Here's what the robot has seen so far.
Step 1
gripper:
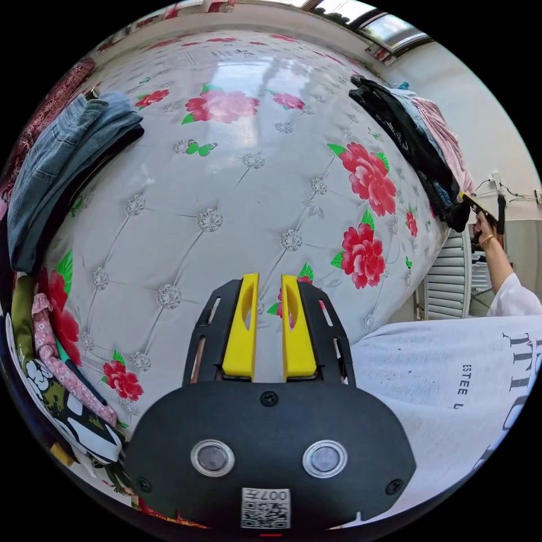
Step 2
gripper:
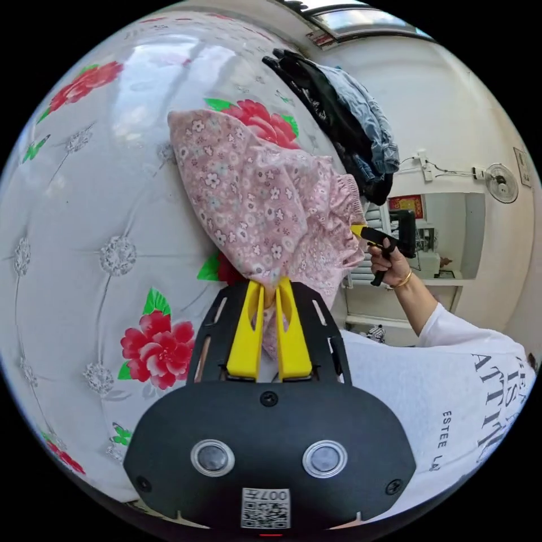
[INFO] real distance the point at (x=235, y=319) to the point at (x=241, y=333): 9mm.
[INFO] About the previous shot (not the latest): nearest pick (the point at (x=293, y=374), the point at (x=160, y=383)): The point at (x=293, y=374).
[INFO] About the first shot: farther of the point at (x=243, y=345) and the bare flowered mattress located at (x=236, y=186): The bare flowered mattress located at (x=236, y=186).
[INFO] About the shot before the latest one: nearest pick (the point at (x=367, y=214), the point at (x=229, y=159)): The point at (x=229, y=159).
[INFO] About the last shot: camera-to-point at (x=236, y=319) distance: 81mm.
